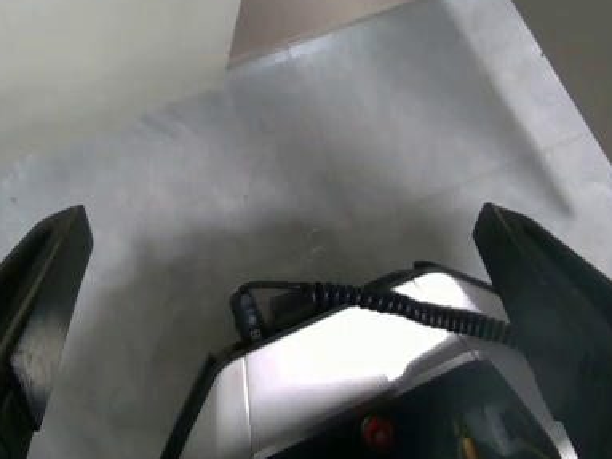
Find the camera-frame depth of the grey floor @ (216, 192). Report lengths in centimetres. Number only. 71.8
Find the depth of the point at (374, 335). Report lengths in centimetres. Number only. 50.2
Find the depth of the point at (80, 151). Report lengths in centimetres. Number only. 67.4
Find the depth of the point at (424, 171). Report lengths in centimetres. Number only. 79.4
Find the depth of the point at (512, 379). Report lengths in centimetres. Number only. 53.8
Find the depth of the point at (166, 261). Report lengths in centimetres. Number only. 69.7
